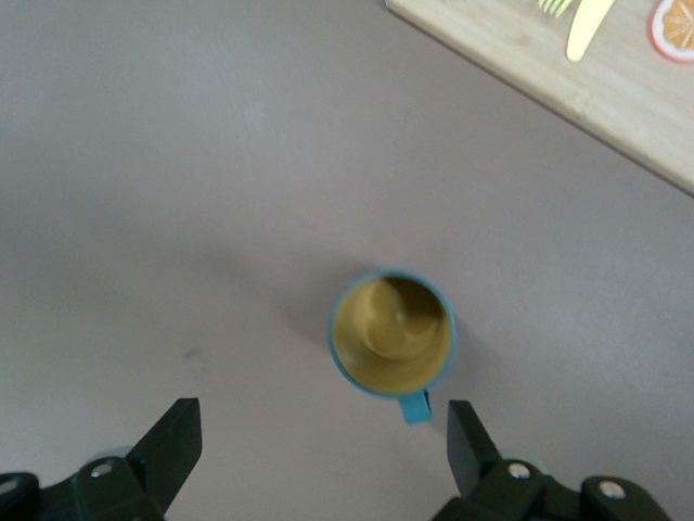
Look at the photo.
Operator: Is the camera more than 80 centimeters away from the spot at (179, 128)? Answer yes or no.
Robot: no
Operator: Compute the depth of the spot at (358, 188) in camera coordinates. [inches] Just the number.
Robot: 14.6
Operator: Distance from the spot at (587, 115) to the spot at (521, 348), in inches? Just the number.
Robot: 7.6
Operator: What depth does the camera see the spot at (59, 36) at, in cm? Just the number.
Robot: 42.1
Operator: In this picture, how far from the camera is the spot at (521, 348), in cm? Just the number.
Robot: 34.8
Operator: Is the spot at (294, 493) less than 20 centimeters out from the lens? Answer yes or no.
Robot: no
